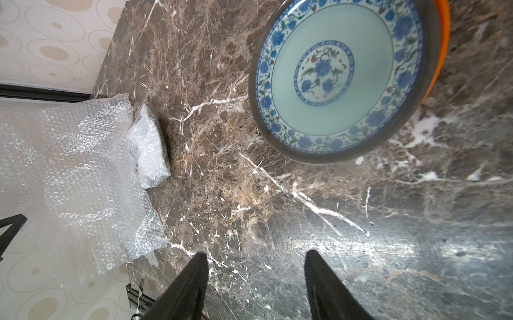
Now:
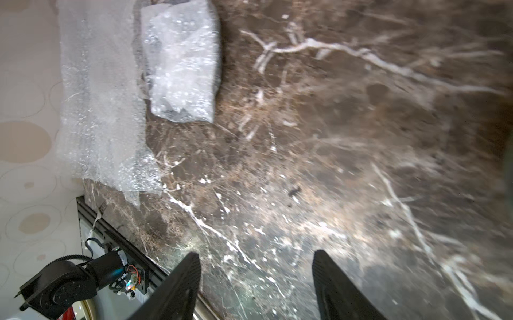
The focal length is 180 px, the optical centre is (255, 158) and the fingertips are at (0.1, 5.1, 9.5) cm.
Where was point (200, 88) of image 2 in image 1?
[156, 158]
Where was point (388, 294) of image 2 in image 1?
[285, 234]
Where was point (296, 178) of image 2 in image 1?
[217, 185]
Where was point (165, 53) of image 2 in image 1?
[139, 149]
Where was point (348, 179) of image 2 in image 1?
[235, 169]
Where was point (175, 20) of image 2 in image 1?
[139, 130]
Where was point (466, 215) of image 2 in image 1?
[282, 155]
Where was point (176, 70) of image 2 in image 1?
[143, 155]
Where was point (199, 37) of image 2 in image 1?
[150, 132]
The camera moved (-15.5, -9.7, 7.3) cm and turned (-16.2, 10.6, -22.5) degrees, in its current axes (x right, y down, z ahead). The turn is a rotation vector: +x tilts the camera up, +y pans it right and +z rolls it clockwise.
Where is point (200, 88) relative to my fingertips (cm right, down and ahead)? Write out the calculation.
Same point in image 1: (156, 158)
Lens distortion: small
With the camera's turn undone = (156, 158) rotated by (16.2, -10.6, 22.5) degrees = (118, 48)
Disparity in x = 118 - 200 = -82 px
Pixels from centre = 118 - 255 = -137 px
Depth = (focal length * move right - pixels from centre * move ahead) / disparity = (180 * (-15.5) - (-137) * 7.3) / (-82) = (-2790 - (-1000.1)) / (-82) = -1789.9 / (-82) = 21.8 cm
Right of the camera ≈ -6.6 cm
Down from the camera ≈ -8.0 cm
From the fingertips = (right, down, depth) - fingertips = (-6.6, -8.0, 21.8) - (0.1, 5.1, 9.5) = (-6.7, -13.1, 12.3) cm
Would closing now pinch that exact spot? no
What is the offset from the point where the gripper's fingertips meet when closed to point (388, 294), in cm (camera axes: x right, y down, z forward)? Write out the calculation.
Same point in image 1: (285, 234)
Lens distortion: small
With the camera's turn undone = (285, 234) rotated by (16.2, -10.6, 22.5) degrees = (232, 179)
Disparity in x = 232 - 388 = -156 px
Pixels from centre = 232 - 255 = -23 px
Depth = (focal length * move right - pixels from centre * move ahead) / disparity = (180 * (-15.5) - (-23) * 7.3) / (-156) = (-2790 - (-167.9)) / (-156) = -2622.1 / (-156) = 16.8 cm
Right of the camera ≈ 12.5 cm
Down from the camera ≈ 11.9 cm
From the fingertips = (right, down, depth) - fingertips = (12.5, 11.9, 16.8) - (0.1, 5.1, 9.5) = (12.4, 6.8, 7.3) cm
Would closing now pinch that exact spot? no
